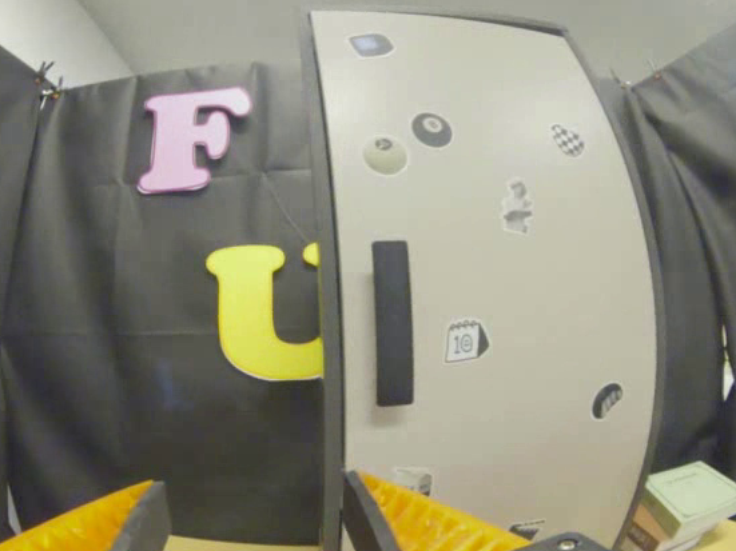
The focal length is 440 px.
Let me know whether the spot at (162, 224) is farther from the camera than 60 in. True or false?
False.
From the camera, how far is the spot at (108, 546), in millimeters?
Approximately 81 mm.
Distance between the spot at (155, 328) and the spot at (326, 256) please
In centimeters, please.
Approximately 67.1 cm.
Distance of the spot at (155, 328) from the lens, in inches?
Approximately 35.5 in.
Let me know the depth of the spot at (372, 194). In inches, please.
Approximately 17.8 in.
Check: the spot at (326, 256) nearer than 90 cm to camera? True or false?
True.
